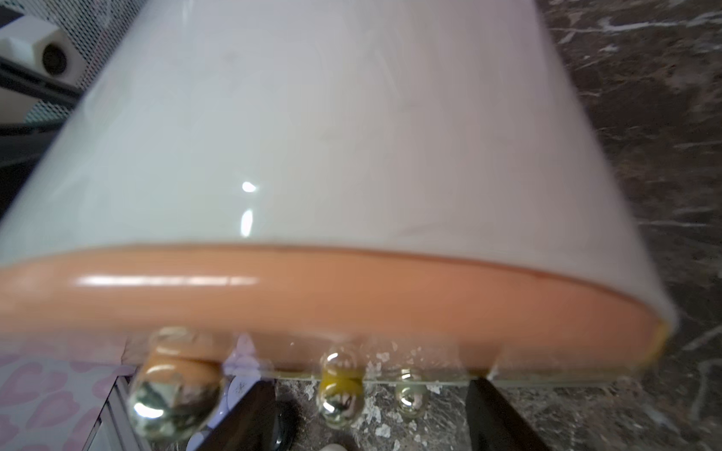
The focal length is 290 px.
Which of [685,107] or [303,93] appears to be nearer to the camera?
[303,93]

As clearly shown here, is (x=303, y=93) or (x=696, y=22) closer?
(x=303, y=93)

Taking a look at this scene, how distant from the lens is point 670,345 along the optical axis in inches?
6.78

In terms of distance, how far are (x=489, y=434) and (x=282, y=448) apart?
292mm

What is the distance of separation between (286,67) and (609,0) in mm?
377

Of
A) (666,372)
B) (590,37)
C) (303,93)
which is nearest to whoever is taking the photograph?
(303,93)

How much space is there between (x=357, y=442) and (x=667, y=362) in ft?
0.774

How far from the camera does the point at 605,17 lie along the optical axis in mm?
273

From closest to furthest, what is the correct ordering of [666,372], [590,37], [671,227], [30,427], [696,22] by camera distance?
[666,372] → [671,227] → [696,22] → [590,37] → [30,427]

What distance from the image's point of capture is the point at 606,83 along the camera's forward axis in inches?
9.88

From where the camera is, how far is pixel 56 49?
19.3cm

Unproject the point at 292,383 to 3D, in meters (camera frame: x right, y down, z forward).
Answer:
(-0.078, 0.168, 0.326)

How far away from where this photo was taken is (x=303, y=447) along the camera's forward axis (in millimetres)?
288

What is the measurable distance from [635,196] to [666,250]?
0.041 m

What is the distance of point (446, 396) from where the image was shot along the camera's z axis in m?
0.232

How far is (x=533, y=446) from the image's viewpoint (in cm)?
6.3

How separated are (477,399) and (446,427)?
0.588 ft

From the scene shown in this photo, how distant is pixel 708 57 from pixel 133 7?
2.138ft

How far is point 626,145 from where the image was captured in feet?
0.739

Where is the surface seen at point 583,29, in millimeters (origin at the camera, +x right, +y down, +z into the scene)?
(217, -178, 282)

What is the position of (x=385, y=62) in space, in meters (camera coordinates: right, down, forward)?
(0.005, -0.030, 0.058)

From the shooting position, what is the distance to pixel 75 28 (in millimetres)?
400

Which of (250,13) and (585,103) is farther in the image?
(585,103)
